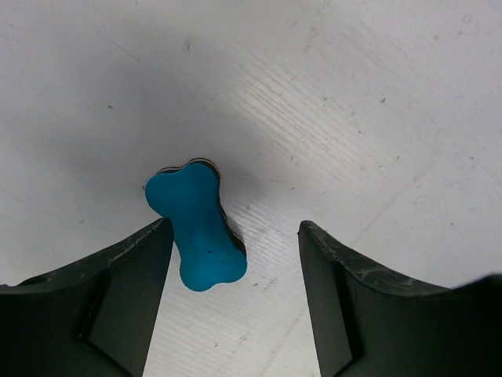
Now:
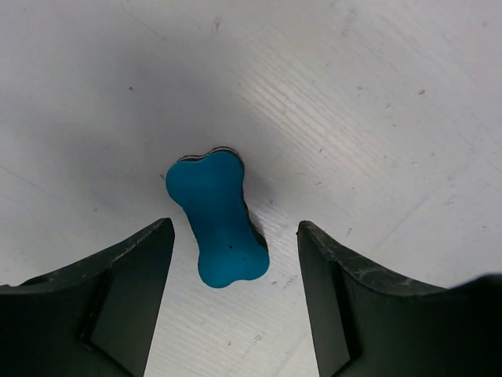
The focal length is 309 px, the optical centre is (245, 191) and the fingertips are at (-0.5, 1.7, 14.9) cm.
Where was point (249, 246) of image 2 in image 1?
[227, 250]
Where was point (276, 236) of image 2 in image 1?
[254, 240]
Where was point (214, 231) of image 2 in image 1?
[193, 237]
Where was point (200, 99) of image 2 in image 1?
[176, 114]
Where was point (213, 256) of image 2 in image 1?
[194, 261]
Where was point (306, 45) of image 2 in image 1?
[272, 62]
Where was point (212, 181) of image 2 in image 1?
[189, 191]
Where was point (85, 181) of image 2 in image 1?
[70, 194]
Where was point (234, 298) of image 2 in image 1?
[217, 300]
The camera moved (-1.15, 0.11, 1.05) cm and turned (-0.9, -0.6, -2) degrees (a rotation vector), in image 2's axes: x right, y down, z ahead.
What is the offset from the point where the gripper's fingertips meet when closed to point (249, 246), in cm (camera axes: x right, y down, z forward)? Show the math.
In image 1: (227, 250)
Lens distortion: small
Without the rotation = (227, 250) rotated by (0.9, 0.6, 2) degrees = (228, 244)
Disparity in x = 228 − 249 = -21 px
Pixels from centre = 228 − 245 = -17 px
Depth = (focal length × move right − pixels from centre × move ahead) ÷ disparity = (309 × (-1.15) − (-17) × 1.05) ÷ (-21) = (-355.35 − (-17.85)) ÷ (-21) = -337.5 ÷ (-21) = 16.1 cm
Right of the camera = (x − centre x) × depth ÷ focal length = (249 − 245) × 16.1 ÷ 309 = 0.2 cm
Down from the camera = (y − centre y) × depth ÷ focal length = (246 − 191) × 16.1 ÷ 309 = 2.9 cm
From the fingertips = (right, down, depth) − fingertips = (0.2, 2.9, 16.1) − (-0.5, 1.7, 14.9) = (0.7, 1.2, 1.2) cm
Between the fingers? maybe
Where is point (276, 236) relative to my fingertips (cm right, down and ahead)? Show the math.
In image 1: (254, 240)
Lens distortion: small
Without the rotation = (254, 240) rotated by (0.9, 0.6, 2) degrees = (256, 235)
Disparity in x = 256 − 276 = -20 px
Pixels from centre = 256 − 245 = 11 px
Depth = (focal length × move right − pixels from centre × move ahead) ÷ disparity = (309 × (-1.15) − 11 × 1.05) ÷ (-20) = (-355.35 − 11.55) ÷ (-20) = -366.9 ÷ (-20) = 18.3 cm
Right of the camera = (x − centre x) × depth ÷ focal length = (276 − 245) × 18.3 ÷ 309 = 1.8 cm
Down from the camera = (y − centre y) × depth ÷ focal length = (236 − 191) × 18.3 ÷ 309 = 2.7 cm
From the fingertips = (right, down, depth) − fingertips = (1.8, 2.7, 18.3) − (-0.5, 1.7, 14.9) = (2.3, 1.0, 3.4) cm
Between the fingers? no
